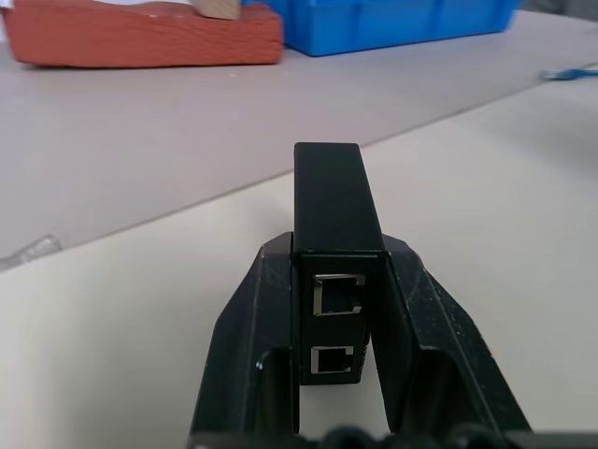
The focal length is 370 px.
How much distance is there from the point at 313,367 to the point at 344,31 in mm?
358

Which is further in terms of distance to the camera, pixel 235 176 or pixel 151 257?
pixel 235 176

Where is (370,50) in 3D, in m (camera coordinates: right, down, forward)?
(0.078, -0.191, 0.395)

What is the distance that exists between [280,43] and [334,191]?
29.5cm

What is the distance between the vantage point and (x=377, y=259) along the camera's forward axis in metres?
0.07

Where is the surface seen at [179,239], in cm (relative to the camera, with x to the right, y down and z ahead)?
(-5.0, 0.6, 15.5)

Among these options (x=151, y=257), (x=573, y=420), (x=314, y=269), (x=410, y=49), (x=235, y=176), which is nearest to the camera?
(x=314, y=269)

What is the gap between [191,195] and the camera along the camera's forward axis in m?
0.18

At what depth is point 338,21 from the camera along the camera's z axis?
1.152 ft

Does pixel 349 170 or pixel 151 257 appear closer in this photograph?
pixel 349 170

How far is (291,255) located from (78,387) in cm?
7.9

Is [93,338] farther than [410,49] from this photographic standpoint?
No

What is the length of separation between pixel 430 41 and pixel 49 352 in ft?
1.58

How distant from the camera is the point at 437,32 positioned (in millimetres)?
431

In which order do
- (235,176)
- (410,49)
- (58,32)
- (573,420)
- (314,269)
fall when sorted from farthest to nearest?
(410,49)
(58,32)
(235,176)
(573,420)
(314,269)

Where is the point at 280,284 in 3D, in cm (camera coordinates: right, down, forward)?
(-0.3, 1.0, 6.7)

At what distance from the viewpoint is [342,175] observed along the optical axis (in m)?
0.09

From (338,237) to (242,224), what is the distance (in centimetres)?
9.5

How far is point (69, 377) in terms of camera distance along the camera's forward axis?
0.348 ft

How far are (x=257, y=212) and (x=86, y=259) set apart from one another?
0.240ft

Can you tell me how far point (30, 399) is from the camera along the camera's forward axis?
0.10m

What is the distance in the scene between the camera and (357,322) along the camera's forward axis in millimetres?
81

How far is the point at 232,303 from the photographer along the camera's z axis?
67 millimetres
